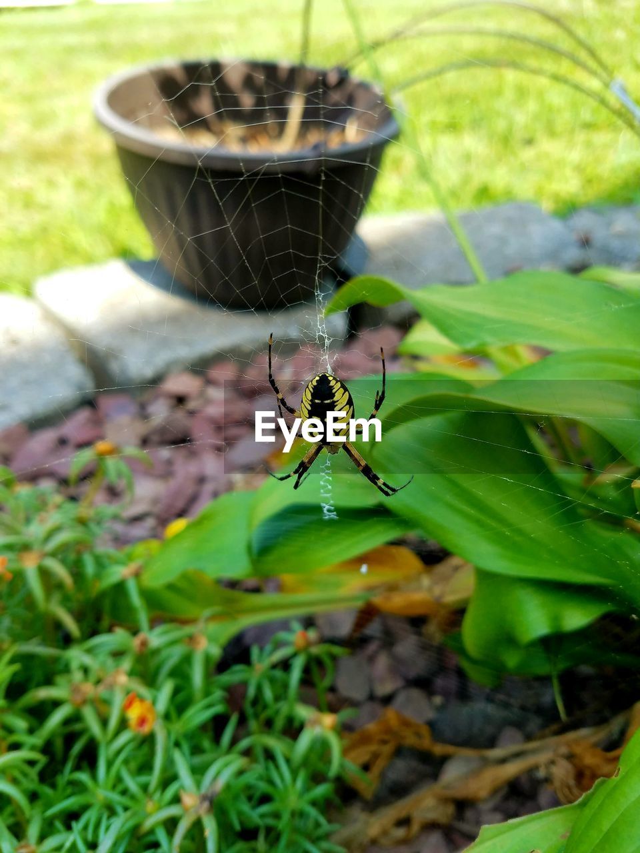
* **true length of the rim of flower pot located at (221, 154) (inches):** 11.2
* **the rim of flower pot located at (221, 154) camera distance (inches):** 41.0
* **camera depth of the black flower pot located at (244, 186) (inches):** 42.2
